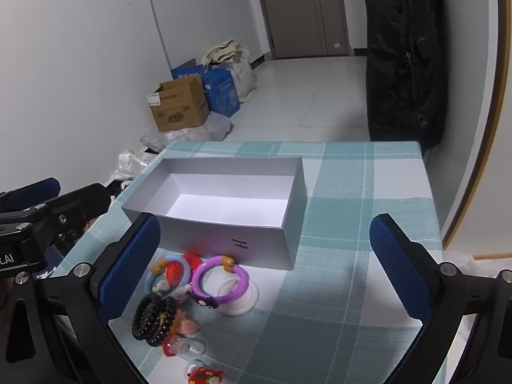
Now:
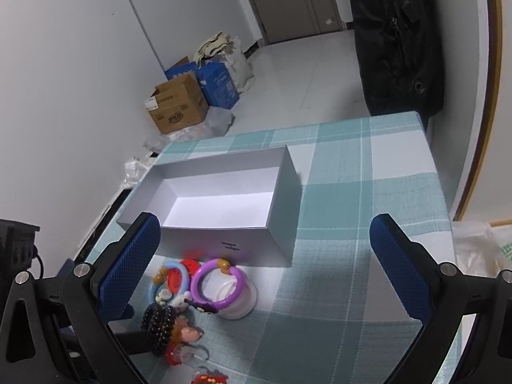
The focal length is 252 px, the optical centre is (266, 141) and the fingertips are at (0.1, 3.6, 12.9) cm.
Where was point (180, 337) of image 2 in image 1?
[177, 329]
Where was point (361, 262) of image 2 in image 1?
[359, 270]
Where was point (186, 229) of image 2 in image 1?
[194, 222]
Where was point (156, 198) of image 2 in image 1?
[161, 191]
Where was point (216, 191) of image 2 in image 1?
[222, 191]
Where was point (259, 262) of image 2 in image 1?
[263, 263]
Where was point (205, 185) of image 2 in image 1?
[212, 185]
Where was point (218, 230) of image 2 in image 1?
[229, 226]
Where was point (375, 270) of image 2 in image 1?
[373, 276]
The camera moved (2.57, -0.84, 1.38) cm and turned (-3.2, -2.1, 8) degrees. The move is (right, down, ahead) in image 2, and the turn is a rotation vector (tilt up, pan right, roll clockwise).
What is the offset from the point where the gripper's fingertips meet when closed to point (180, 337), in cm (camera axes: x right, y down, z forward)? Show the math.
Match in image 1: (177, 329)
Lens distortion: too large to triangulate
Depth ≈ 15.1 cm
Right of the camera ≈ -7.1 cm
Down from the camera ≈ 16.1 cm
Offset = (right, down, depth) − fingertips = (-7.1, 16.1, 15.1) − (0.1, 3.6, 12.9) = (-7.2, 12.5, 2.2) cm
Between the fingers? no
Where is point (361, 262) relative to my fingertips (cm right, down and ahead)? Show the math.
Match in image 1: (359, 270)
Lens distortion: too large to triangulate
Depth ≈ 17.9 cm
Right of the camera ≈ 7.8 cm
Down from the camera ≈ 9.9 cm
Offset = (right, down, depth) − fingertips = (7.8, 9.9, 17.9) − (0.1, 3.6, 12.9) = (7.7, 6.3, 5.0) cm
Between the fingers? no
